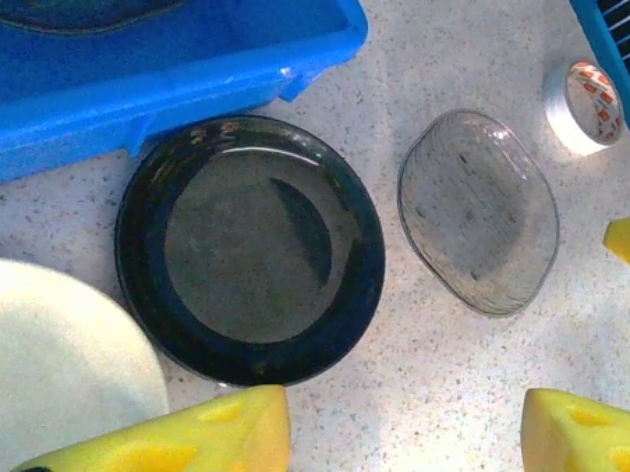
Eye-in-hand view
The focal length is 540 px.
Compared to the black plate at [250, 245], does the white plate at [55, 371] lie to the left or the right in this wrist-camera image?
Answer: Left.
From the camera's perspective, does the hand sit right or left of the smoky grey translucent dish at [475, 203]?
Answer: Left.
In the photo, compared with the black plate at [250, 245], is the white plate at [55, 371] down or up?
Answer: Down.
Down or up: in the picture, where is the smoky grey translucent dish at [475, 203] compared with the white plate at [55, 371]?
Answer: Up.
